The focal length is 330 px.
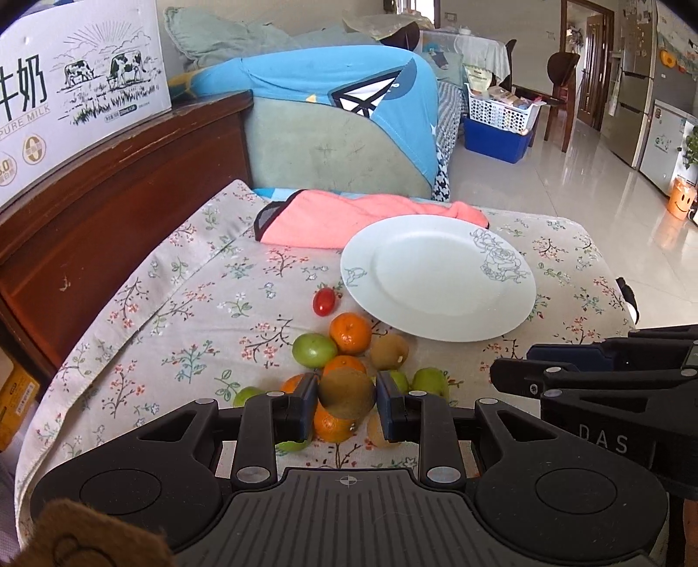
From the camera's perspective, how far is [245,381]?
9.67 inches

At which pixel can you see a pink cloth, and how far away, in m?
[349, 218], 0.382 m

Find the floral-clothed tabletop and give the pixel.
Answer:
(183, 332)

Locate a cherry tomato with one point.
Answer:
(325, 302)

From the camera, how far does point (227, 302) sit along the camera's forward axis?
12.30 inches

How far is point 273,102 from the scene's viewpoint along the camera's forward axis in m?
0.442

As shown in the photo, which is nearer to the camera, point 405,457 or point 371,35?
point 405,457

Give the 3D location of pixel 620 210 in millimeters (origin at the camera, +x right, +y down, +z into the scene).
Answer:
(1433, -488, 1232)

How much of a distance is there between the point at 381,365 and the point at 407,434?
0.138 m

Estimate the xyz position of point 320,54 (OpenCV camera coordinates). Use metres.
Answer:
(-0.043, -0.364, 0.377)

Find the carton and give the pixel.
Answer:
[79, 96]

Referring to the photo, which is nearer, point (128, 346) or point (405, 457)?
point (405, 457)

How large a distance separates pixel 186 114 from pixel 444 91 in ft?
4.542

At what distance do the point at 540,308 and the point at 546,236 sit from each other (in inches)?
6.55

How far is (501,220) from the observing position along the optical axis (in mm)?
423

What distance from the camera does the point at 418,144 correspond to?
16.98 inches

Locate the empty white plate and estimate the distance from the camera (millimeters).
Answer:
(436, 279), 321 millimeters

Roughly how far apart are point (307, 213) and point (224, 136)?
0.204 meters

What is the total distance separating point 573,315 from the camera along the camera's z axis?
0.283 meters

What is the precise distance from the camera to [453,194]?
1.230 meters

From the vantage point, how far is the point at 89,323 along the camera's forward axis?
0.264m

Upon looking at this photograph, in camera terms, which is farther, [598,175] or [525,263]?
[598,175]
